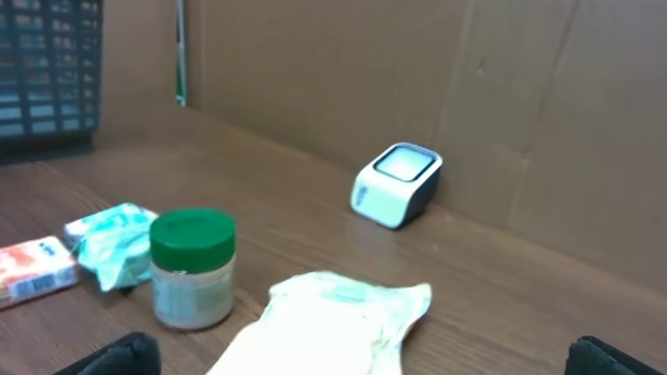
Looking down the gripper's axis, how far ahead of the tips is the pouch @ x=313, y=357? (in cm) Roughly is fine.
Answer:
16 centimetres
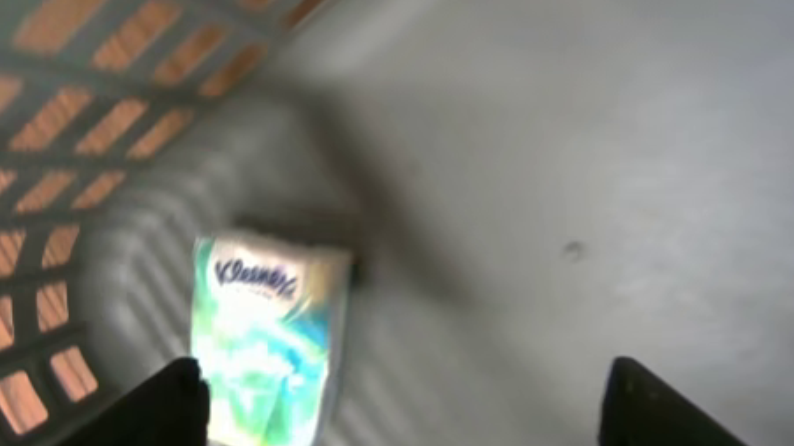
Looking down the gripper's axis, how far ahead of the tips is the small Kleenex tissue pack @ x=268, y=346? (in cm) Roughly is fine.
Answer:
8 centimetres
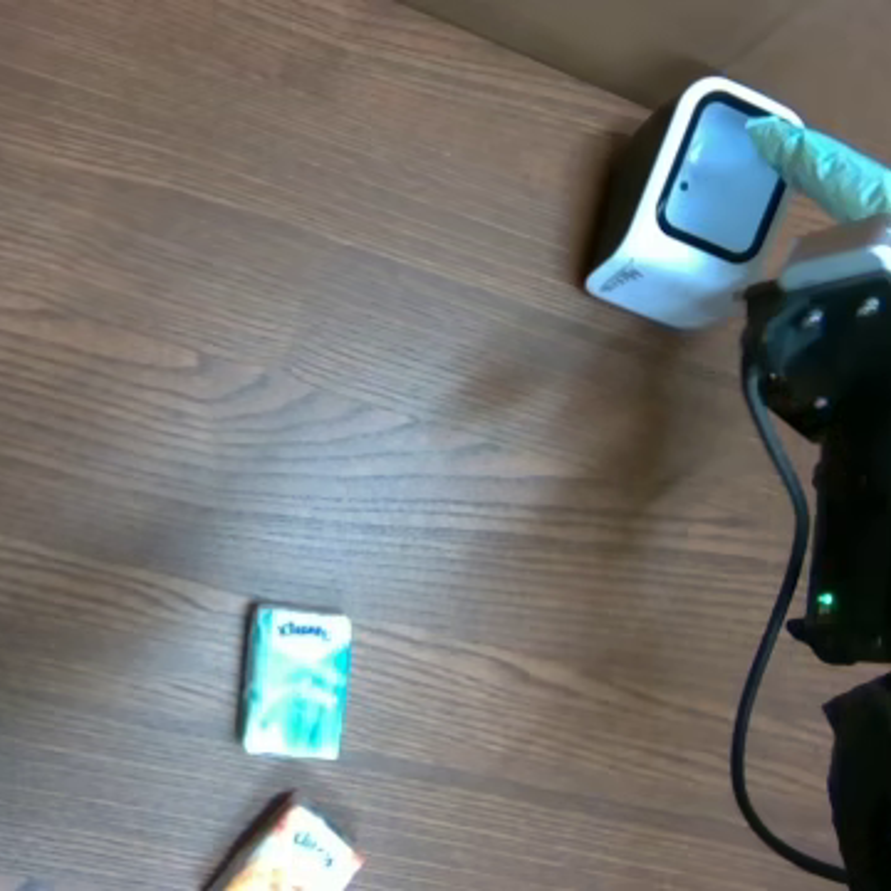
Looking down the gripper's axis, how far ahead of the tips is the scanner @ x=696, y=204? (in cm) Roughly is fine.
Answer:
40 centimetres
